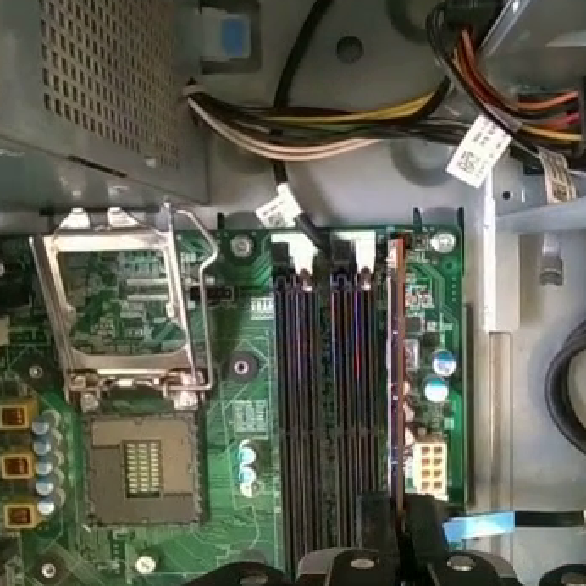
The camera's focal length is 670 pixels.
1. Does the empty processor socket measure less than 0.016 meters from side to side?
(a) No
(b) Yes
a
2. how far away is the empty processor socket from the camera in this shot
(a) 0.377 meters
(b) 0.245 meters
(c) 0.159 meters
b
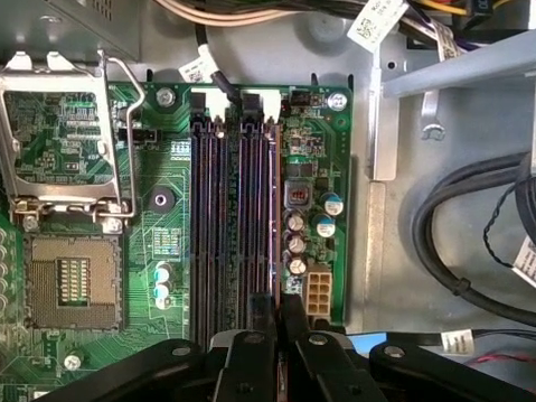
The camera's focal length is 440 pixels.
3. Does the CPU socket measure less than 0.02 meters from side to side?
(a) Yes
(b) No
b
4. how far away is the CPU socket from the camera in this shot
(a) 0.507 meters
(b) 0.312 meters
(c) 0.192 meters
c
